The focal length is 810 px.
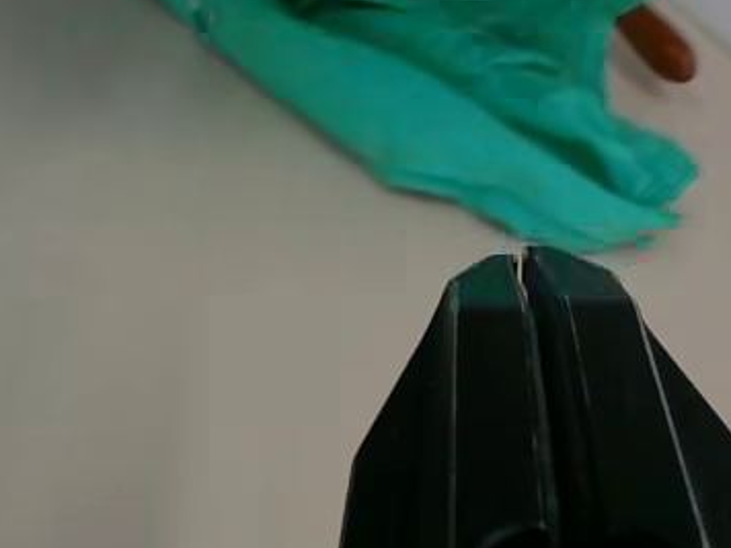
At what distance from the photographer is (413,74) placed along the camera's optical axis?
0.350m

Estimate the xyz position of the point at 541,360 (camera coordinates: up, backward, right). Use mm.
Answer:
(-8, -71, 16)

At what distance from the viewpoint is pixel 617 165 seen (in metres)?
0.367

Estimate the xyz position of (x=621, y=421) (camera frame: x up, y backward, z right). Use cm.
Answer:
(-1.2, -6.2, 2.0)

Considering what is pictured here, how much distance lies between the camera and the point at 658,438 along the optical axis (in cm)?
6.1

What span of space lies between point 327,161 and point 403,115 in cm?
4.7

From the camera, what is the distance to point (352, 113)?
338mm

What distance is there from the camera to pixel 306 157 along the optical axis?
36.7cm

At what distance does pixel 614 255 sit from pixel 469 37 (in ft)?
0.412

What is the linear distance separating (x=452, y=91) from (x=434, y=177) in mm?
47

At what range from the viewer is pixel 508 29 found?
1.152 ft

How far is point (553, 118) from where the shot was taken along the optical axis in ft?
1.173

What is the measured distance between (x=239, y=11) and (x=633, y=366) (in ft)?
1.034

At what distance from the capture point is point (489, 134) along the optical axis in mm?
343

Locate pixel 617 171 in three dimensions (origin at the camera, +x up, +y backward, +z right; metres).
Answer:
(0.049, -0.368, 0.119)

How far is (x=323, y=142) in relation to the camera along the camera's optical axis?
0.379 metres
